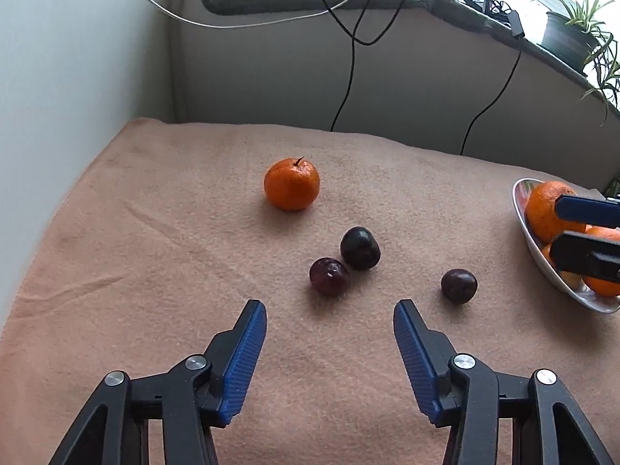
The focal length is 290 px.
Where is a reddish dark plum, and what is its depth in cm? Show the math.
Position in the image: (329, 278)
Edge pixels: (309, 270), (349, 283)
Apparent size = √((349 - 309)² + (283 - 270)²) = 42 px
Physical size ≈ 2.4 cm
Depth = focal length × physical size / apparent size = 290 × 2.4 / 42 = 16.6 cm
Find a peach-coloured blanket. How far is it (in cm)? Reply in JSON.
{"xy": [153, 254], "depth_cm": 16.5}
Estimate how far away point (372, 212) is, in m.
0.227
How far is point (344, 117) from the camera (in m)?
0.426
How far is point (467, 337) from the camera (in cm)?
16.6
